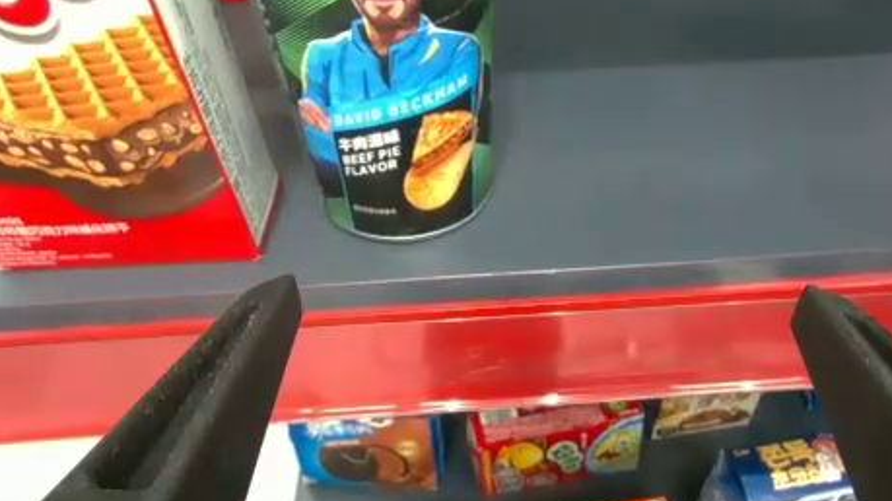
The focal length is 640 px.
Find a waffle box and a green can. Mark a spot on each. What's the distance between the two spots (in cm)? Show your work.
Waffle box: pixel (65, 119), depth ≈ 18.2 cm
Green can: pixel (381, 41), depth ≈ 17.9 cm
Gap across the image ≈ 9.5 cm
Depth gap = 18.2 − 17.9 = 0.3 cm
Distance = √(gap across the image² + depth gap²) = √(9.5² + 0.3²) = 9.5 cm
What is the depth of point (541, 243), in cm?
22.5
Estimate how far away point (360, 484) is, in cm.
60.1
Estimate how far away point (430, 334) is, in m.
0.217
